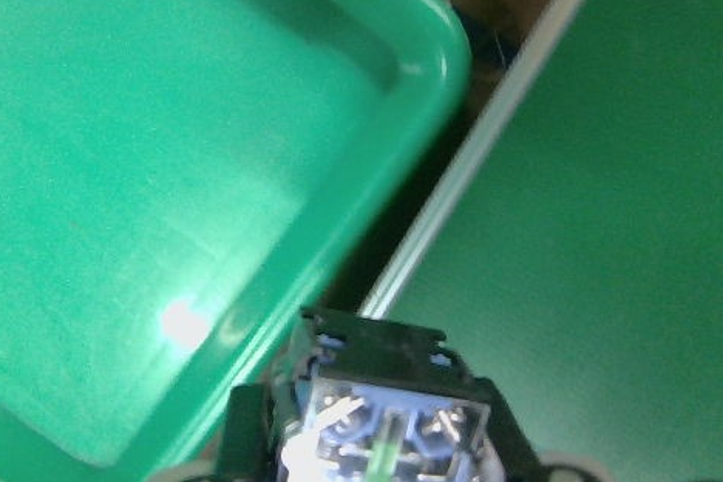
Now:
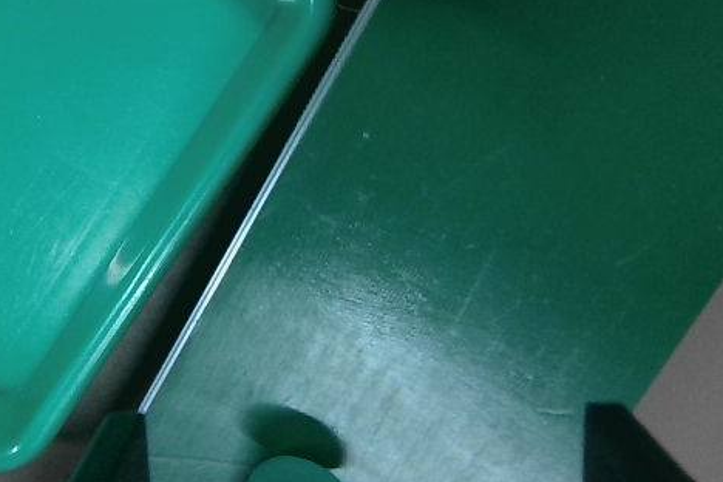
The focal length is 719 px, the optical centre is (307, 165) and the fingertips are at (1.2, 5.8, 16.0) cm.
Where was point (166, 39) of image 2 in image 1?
[283, 104]
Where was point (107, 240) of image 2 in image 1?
[213, 311]
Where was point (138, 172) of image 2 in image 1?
[247, 242]
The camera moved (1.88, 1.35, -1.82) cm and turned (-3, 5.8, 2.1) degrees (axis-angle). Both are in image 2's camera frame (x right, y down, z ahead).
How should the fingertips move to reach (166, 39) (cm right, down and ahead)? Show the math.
Match in image 1: (283, 104)
Lens distortion: small
With the camera's turn undone = (283, 104) rotated by (3, -5.8, -2.1) degrees = (206, 67)
Shift in x = 206 - 166 = 40 px
Pixels from centre = 206 - 307 = -101 px
Depth = (focal length × move right - pixels from centre × move ahead) / shift = (719 × 1.88 - (-101) × (-1.82)) / 40 = (1351.72 - 183.82) / 40 = 1167.9 / 40 = 29.2 cm
Right of the camera = (x - centre x) × depth / focal length = (166 - 307) × 29.2 / 719 = -5.7 cm
Down from the camera = (y - centre y) × depth / focal length = (39 - 165) × 29.2 / 719 = -5.1 cm
Offset = (right, down, depth) - fingertips = (-5.7, -5.1, 29.2) - (1.2, 5.8, 16.0) = (-6.9, -10.9, 13.2) cm
Would closing now pinch that exact spot? no
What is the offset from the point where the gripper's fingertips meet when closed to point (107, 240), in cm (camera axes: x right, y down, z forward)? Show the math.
Match in image 1: (213, 311)
Lens distortion: small
With the camera's turn undone = (213, 311) rotated by (3, -5.8, -2.1) degrees = (144, 279)
Shift in y = 279 - 240 = 39 px
Pixels from centre = 279 - 165 = 114 px
Depth = (focal length × move down - pixels from centre × move ahead) / shift = (719 × 1.35 - 114 × (-1.82)) / 39 = (970.65 - (-207.48)) / 39 = 1178.13 / 39 = 30.2 cm
Right of the camera = (x - centre x) × depth / focal length = (107 - 307) × 30.2 / 719 = -8.4 cm
Down from the camera = (y - centre y) × depth / focal length = (240 - 165) × 30.2 / 719 = 3.2 cm
Offset = (right, down, depth) - fingertips = (-8.4, 3.2, 30.2) - (1.2, 5.8, 16.0) = (-9.6, -2.6, 14.2) cm
Would closing now pinch that exact spot? no
